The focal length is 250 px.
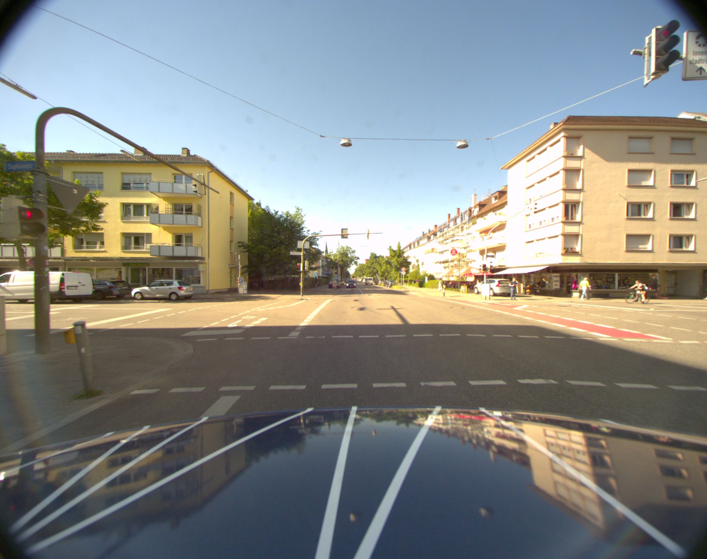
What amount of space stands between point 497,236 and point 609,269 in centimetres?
1362

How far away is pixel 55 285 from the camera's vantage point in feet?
46.5

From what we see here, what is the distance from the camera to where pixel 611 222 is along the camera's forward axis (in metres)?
21.2

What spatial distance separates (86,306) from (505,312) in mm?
22850

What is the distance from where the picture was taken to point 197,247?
22.2 m

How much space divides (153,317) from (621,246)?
110 feet

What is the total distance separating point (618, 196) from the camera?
832 inches

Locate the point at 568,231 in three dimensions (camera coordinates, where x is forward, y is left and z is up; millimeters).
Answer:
(21120, -18190, 4350)

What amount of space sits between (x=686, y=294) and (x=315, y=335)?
112 feet

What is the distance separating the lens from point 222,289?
25.8 m

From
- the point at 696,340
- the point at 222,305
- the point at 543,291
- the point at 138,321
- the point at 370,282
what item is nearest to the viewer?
the point at 696,340

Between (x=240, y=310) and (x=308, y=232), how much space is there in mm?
18933

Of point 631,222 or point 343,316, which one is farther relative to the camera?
point 631,222

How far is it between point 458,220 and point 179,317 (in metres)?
42.6

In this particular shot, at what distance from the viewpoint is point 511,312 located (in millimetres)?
12682

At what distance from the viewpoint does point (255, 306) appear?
47.7 feet

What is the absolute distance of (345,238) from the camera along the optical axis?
2187cm

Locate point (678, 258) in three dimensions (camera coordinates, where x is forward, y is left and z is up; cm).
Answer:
(2135, -2785, 202)

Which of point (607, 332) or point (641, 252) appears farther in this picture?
point (641, 252)

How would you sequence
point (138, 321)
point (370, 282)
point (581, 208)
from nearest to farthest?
point (138, 321), point (581, 208), point (370, 282)

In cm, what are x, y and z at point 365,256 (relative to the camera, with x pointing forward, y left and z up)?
(6913, -296, 729)

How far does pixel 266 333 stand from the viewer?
7.63 metres

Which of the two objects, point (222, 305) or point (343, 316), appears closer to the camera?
point (343, 316)
